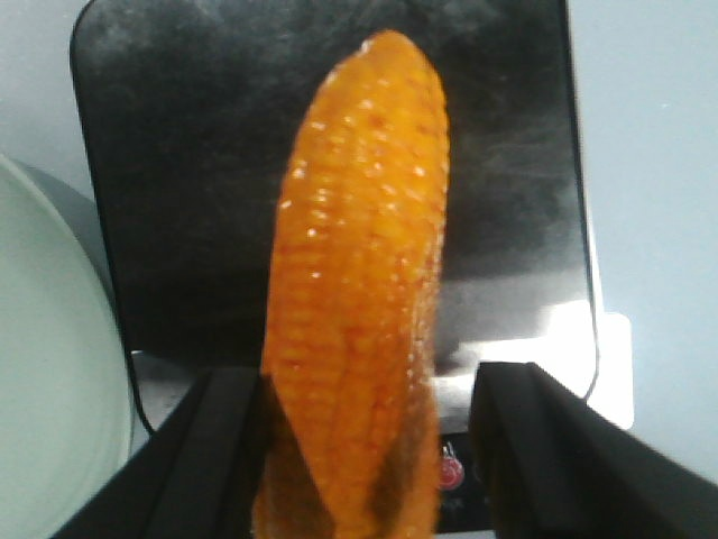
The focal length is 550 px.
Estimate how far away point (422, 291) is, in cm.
11.7
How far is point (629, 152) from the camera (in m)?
0.179
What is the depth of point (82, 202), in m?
0.196
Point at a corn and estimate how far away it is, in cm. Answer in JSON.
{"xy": [359, 282], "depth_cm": 10.6}
